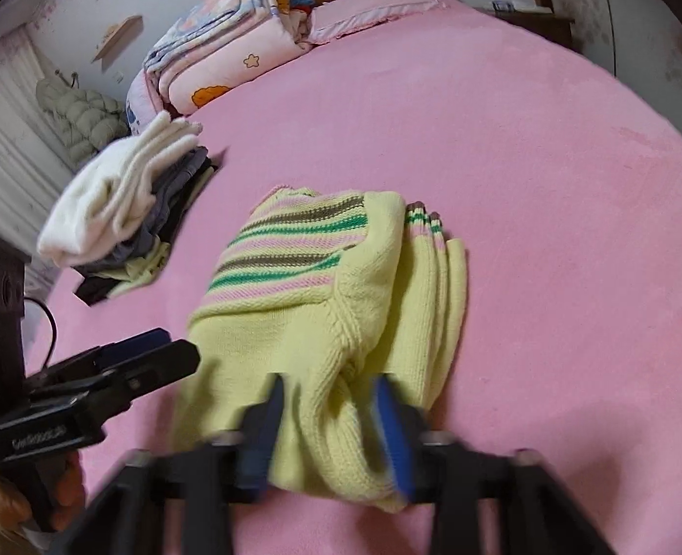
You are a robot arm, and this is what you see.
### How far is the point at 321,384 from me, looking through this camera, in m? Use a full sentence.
The point at 321,384 is at a depth of 0.105 meters.

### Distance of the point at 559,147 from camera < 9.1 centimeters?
no

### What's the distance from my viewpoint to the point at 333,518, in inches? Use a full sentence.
The range from the camera to the point at 333,518 is 4.5 inches.

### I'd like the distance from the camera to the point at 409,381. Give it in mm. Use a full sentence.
The estimated depth of the point at 409,381 from the camera is 122 millimeters.

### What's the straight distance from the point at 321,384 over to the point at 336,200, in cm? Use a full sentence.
The distance from the point at 321,384 to the point at 336,200 is 11.8 centimeters.

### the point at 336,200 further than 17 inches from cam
no

